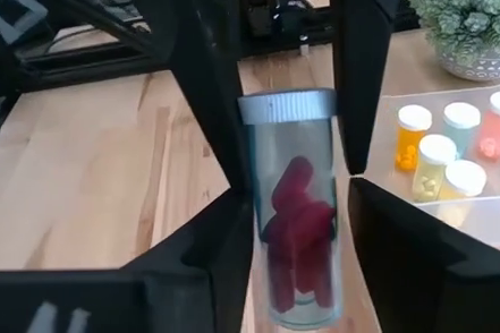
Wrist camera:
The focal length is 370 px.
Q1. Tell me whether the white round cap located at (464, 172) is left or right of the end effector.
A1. right

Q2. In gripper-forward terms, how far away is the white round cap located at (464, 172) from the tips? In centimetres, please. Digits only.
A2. 14.0

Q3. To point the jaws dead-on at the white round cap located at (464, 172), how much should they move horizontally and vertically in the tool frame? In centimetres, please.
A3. right by 12.7 and down by 6.7

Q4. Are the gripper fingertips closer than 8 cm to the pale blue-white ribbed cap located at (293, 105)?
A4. Yes.

